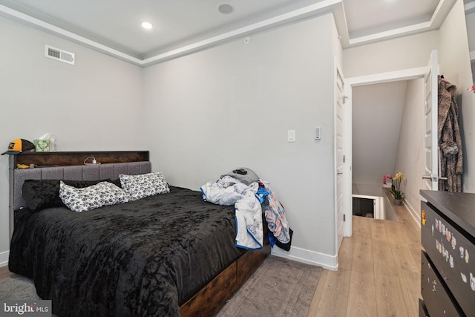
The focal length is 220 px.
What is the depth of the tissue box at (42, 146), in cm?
240.6
